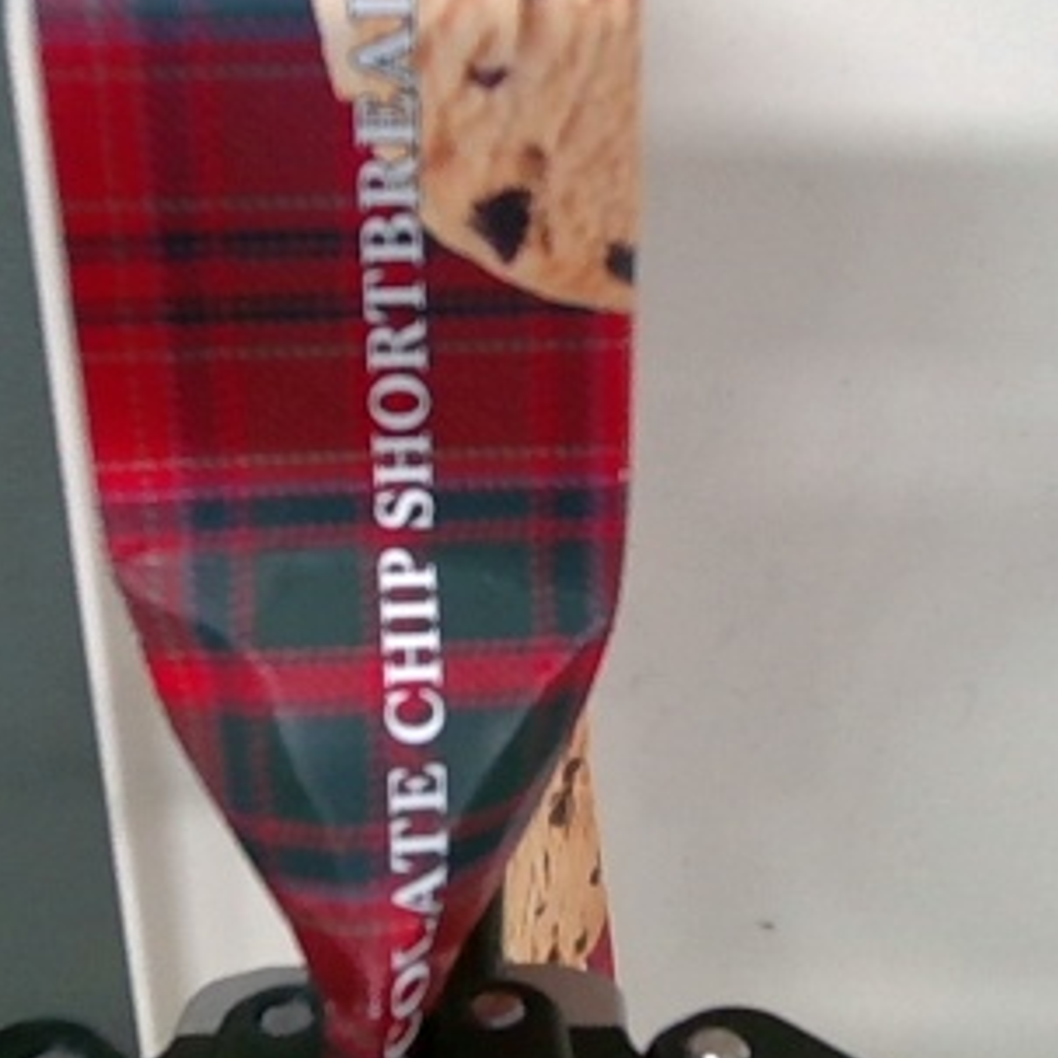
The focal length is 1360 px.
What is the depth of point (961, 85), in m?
0.182
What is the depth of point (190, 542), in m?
0.099
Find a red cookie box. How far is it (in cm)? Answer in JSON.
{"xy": [347, 441], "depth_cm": 9.8}
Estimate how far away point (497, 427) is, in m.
0.098
